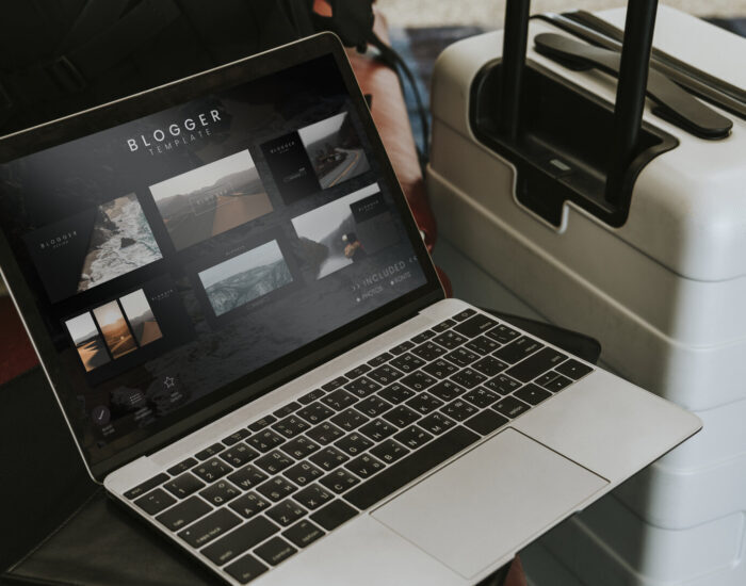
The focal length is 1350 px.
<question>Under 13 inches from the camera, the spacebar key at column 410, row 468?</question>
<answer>No.</answer>
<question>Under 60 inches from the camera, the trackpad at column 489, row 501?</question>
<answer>Yes.</answer>
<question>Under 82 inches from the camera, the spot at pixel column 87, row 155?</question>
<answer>Yes.</answer>
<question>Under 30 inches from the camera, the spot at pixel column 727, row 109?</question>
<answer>No.</answer>
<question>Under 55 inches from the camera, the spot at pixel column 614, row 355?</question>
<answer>Yes.</answer>
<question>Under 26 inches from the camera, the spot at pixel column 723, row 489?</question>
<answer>No.</answer>
